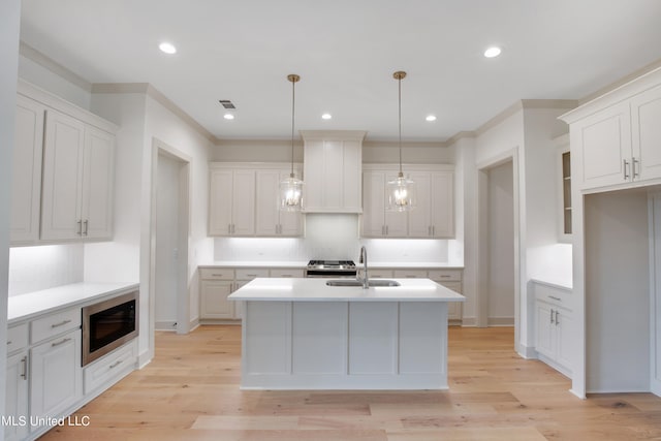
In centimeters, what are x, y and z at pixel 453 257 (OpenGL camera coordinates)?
(196, -59, -528)

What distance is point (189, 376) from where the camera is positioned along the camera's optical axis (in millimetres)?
3248

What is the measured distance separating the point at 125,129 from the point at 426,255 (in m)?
4.53

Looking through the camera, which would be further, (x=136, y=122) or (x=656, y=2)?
(x=136, y=122)

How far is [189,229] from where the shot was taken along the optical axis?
451 cm

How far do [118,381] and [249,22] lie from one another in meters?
3.32

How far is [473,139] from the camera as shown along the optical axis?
503cm

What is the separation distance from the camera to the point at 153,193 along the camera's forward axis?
356cm

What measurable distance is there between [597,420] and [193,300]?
457cm

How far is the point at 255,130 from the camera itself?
5023 mm

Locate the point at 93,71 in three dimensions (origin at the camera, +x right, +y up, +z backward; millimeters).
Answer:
(-2228, 1398, -3119)

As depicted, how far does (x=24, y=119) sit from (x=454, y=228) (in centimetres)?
511

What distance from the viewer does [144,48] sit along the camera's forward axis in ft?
8.97

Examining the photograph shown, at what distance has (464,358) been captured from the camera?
147 inches

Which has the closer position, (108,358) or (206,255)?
(108,358)

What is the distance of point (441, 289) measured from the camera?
2.96 m

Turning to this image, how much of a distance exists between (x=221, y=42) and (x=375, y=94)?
169 centimetres

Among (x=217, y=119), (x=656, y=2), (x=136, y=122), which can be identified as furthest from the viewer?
(x=217, y=119)

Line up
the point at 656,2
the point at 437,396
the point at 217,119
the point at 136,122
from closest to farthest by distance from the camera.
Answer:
the point at 656,2 → the point at 437,396 → the point at 136,122 → the point at 217,119

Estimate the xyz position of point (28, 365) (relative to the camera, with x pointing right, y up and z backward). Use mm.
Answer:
(-1951, -934, -2143)

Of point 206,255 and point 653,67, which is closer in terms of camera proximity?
point 653,67

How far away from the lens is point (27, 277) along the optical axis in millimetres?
2725

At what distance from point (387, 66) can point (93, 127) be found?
2748 millimetres
